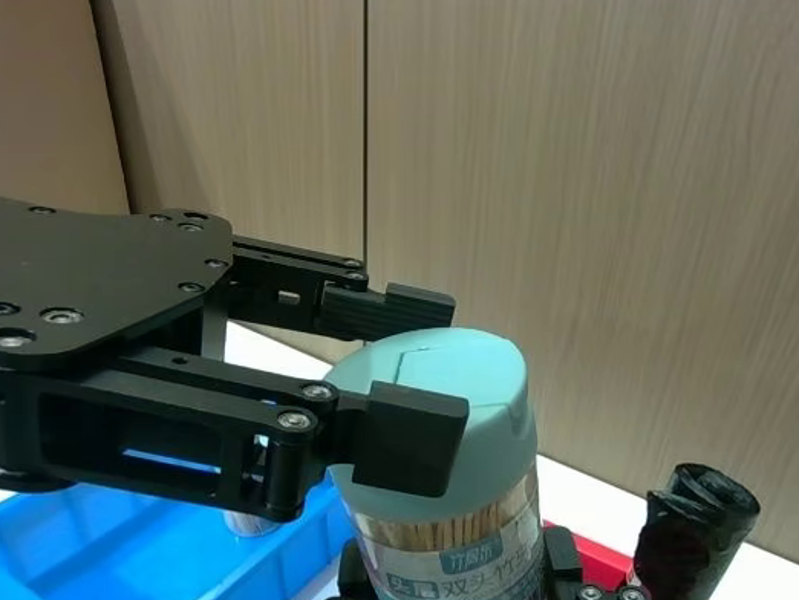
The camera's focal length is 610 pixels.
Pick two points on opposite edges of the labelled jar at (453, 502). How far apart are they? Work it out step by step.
Actual size ≈ 4.1 cm
Edge pixels: (347, 510), (538, 497)
Size in pixels = √((538 − 347)² + (510 − 497)²) = 191 px
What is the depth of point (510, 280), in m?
0.553
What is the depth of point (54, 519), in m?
0.424
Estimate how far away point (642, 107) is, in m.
0.437
